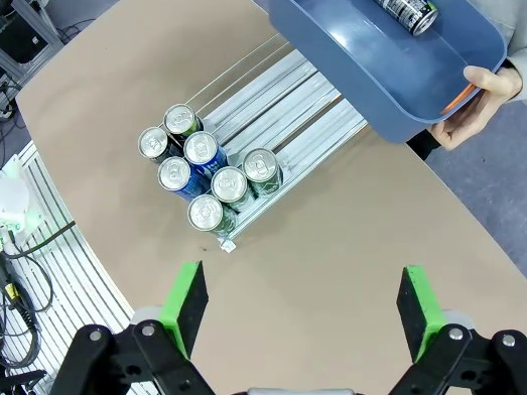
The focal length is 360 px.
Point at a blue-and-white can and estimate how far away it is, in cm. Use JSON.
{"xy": [202, 149], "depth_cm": 52.3}
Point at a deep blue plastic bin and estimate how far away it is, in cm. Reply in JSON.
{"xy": [401, 79], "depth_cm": 45.6}
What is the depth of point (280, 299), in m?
0.607
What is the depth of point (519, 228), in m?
1.537
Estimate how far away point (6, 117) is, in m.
1.562
